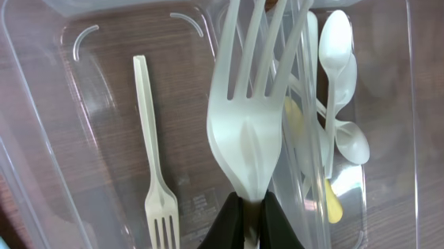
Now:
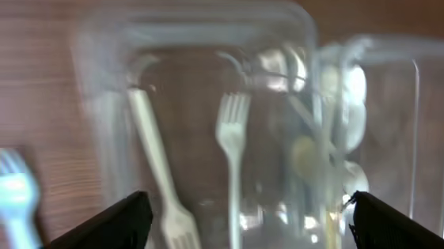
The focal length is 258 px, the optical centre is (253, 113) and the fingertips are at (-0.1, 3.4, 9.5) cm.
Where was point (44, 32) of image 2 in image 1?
out of view
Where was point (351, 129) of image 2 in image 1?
[339, 83]
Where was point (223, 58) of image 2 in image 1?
[177, 18]
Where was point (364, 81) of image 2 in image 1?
[349, 26]
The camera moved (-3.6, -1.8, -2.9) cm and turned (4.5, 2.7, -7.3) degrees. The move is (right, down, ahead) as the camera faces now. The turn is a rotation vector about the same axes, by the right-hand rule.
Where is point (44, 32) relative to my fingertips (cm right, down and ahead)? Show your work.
Match in image 1: out of view, so can't triangulate
Estimated depth ≈ 18.9 cm
Right of the camera ≈ -15.6 cm
Down from the camera ≈ -6.0 cm
From the fingertips = (right, down, depth) − fingertips = (-15.6, -6.0, 18.9) − (-0.1, 3.4, 9.5) = (-15.5, -9.4, 9.4) cm
Would closing now pinch that exact spot? no
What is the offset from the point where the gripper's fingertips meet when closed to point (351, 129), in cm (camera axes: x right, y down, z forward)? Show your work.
Match in image 1: (339, 83)
Lens distortion: small
Corrected for the turn = (339, 83) rotated by (-4.5, -2.7, 7.3) degrees = (327, 114)
Shift in x = 327 − 351 = -24 px
Pixels from centre = 327 − 253 = 74 px
Depth = (focal length × move right − pixels from centre × move ahead) ÷ shift = (258 × (-3.6) − 74 × (-2.9)) ÷ (-24) = (-928.8 − (-214.6)) ÷ (-24) = -714.2 ÷ (-24) = 29.8 cm
Right of the camera = (x − centre x) × depth ÷ focal length = (351 − 253) × 29.8 ÷ 258 = 11.3 cm
Down from the camera = (y − centre y) × depth ÷ focal length = (129 − 113) × 29.8 ÷ 258 = 1.8 cm
From the fingertips = (right, down, depth) − fingertips = (11.3, 1.8, 29.8) − (-0.1, 3.4, 9.5) = (11.4, -1.6, 20.3) cm
Would closing now pinch that exact spot? no
